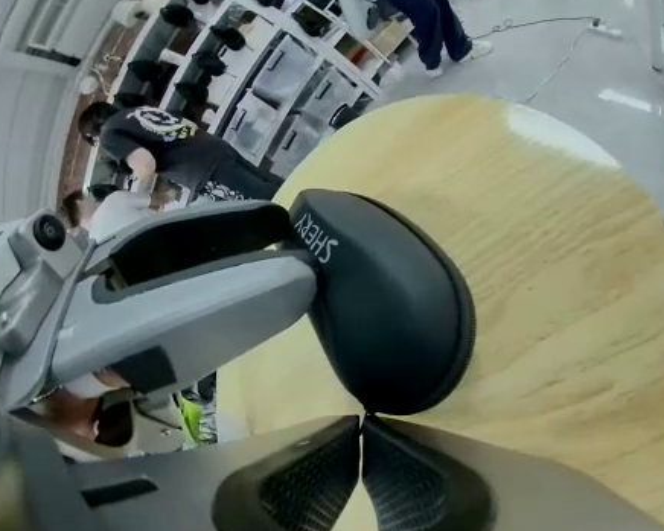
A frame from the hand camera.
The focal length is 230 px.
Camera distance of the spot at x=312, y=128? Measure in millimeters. 1949
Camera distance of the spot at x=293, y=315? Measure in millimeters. 87
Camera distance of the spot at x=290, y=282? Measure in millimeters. 81
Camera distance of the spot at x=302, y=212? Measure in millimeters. 129
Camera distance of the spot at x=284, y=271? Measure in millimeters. 82
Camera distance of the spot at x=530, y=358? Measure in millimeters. 68
